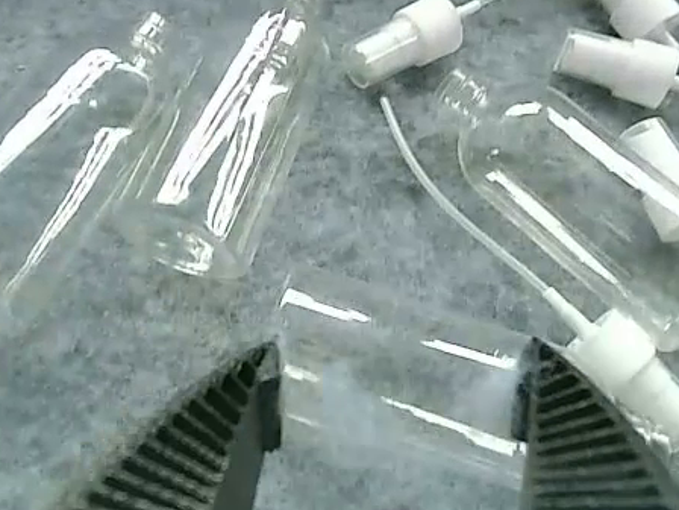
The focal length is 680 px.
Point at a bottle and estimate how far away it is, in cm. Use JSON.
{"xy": [203, 190], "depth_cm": 20.2}
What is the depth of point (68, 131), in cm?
19.7
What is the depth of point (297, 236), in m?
0.23
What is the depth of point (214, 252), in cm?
21.1
